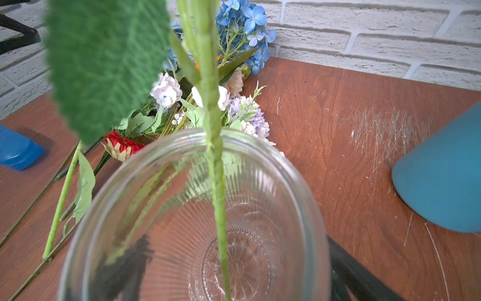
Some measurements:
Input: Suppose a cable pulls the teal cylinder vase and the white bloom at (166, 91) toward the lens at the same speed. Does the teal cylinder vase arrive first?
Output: Yes.
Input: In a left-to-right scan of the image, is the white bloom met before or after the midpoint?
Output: Before.
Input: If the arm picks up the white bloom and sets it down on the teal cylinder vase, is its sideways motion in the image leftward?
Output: No.
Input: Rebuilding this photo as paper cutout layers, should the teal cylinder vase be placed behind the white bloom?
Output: No.
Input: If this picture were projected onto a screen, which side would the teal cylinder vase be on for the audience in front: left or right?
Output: Right.
